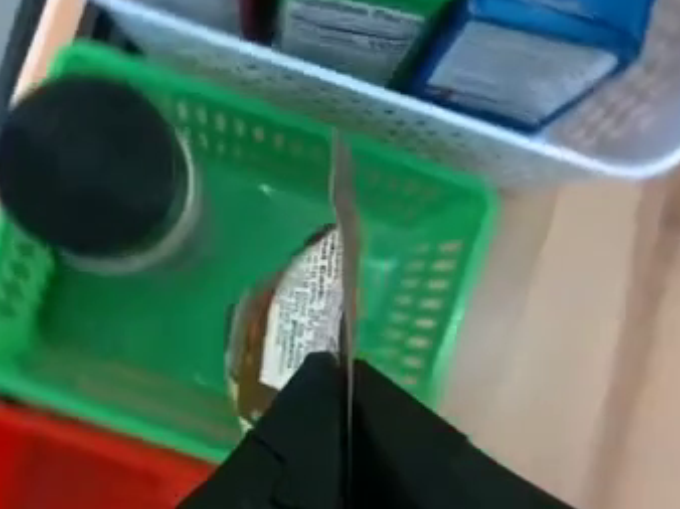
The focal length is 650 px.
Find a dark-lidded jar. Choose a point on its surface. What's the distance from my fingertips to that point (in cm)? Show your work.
Where the fingertips would meet: at (337, 383), depth ≈ 11.0 cm
Dark-lidded jar: at (97, 167), depth ≈ 15.6 cm
Ahead = object depth - fingertip depth = 15.6 - 11.0 = 4.6 cm
Right of the fingertips ≈ -5.3 cm
Down from the fingertips ≈ -4.3 cm
Distance = √(ahead² + right² + down²) = √(4.6² + (-5.3)² + (-4.3)²) = 8.2 cm
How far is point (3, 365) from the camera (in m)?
0.215
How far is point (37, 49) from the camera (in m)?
0.267
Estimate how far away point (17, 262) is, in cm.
22.3
